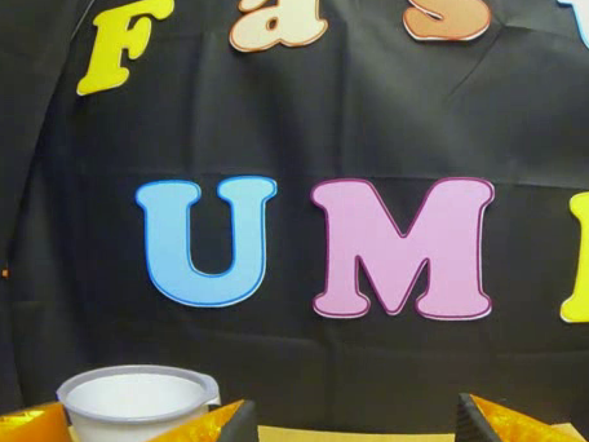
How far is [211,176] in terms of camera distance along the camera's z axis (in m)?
0.80

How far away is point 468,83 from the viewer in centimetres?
67.5

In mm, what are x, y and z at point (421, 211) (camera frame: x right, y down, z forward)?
(218, -20, 684)

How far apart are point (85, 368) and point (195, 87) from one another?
0.82 m

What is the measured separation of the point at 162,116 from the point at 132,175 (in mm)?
155

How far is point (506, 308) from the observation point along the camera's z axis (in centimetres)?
63.8

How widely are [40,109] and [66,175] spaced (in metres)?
0.21

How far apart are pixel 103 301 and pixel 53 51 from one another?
2.387ft

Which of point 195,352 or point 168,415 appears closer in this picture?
point 168,415

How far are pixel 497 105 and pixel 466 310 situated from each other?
0.43 m

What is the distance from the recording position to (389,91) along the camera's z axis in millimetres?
709

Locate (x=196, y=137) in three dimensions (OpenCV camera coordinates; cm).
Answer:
(-20.2, -19.3, 81.3)

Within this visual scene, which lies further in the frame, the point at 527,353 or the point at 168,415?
the point at 527,353

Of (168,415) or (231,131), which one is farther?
(231,131)

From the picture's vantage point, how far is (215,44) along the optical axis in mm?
818

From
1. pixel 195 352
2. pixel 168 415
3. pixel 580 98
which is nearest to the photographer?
pixel 168 415

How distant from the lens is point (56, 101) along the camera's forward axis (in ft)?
3.03

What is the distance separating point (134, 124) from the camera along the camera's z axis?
854 mm

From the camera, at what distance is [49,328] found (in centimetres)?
86.4

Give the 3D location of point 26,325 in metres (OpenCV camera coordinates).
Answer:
(-0.658, 0.268, 0.813)

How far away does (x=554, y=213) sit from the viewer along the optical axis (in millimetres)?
618

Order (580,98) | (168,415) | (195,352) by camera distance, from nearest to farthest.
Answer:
(168,415) < (580,98) < (195,352)

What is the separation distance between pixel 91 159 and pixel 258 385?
68.6 centimetres
